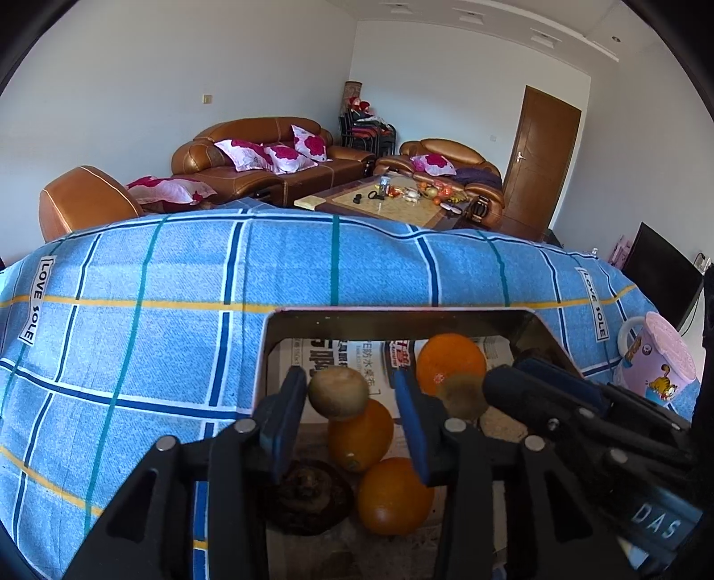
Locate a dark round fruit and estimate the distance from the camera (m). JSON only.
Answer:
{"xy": [307, 495], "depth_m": 0.094}

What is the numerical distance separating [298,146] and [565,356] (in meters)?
2.86

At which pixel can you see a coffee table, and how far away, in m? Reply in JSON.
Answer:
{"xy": [392, 201], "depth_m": 1.495}

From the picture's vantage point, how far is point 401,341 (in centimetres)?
18.9

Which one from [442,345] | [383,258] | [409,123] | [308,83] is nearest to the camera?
[442,345]

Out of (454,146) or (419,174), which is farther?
(454,146)

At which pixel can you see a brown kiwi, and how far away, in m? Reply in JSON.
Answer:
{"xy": [338, 392], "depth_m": 0.103}

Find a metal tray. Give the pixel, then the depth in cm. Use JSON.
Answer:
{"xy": [401, 314], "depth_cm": 16.9}

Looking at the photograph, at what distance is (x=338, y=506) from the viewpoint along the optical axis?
0.314 ft

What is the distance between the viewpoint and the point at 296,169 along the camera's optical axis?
2.08 meters

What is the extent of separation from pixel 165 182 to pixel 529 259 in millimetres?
1381

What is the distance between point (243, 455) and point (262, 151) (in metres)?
2.32

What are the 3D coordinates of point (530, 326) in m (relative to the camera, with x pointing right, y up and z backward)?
(0.146, -0.017, -0.184)

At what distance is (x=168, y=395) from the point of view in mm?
140

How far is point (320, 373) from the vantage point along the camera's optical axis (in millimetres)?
111

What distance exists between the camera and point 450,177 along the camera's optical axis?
9.136 feet

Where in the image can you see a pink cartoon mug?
(655, 361)

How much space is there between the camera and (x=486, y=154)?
308.6cm

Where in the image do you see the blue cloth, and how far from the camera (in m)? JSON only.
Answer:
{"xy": [179, 334], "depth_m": 0.169}

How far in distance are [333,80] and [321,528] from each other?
4356mm

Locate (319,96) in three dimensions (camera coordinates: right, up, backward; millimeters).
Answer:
(-396, 2814, -2883)

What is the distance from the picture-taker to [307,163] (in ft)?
7.31

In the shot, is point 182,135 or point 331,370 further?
point 182,135
